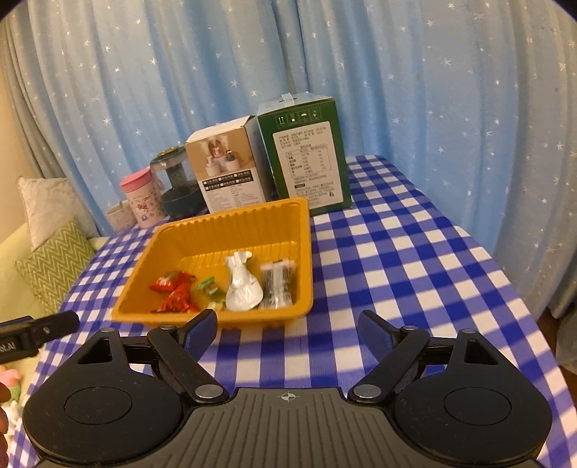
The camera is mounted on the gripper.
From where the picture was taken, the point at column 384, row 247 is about 38.2cm away.
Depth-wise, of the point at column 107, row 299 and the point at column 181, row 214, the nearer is the point at column 107, row 299.
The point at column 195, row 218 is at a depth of 44.3cm.
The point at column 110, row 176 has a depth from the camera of 104.2cm.
